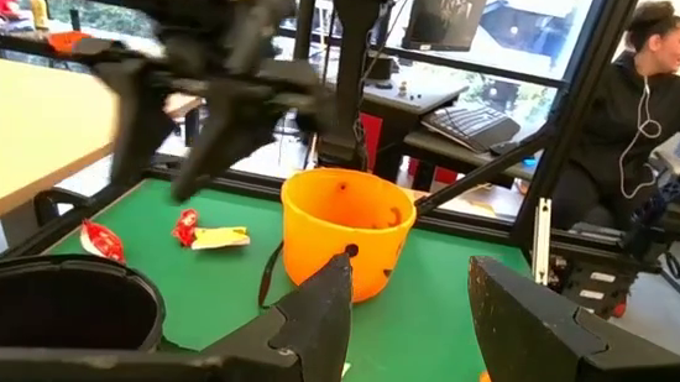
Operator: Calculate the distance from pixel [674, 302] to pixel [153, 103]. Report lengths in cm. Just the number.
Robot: 278.6
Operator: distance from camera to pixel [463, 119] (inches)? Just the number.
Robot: 45.7
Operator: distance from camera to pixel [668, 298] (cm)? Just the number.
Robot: 212.6
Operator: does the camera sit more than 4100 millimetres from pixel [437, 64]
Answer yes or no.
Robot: No
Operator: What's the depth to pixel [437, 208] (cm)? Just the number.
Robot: 80.1
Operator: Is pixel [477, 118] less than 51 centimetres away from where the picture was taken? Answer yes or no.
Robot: No
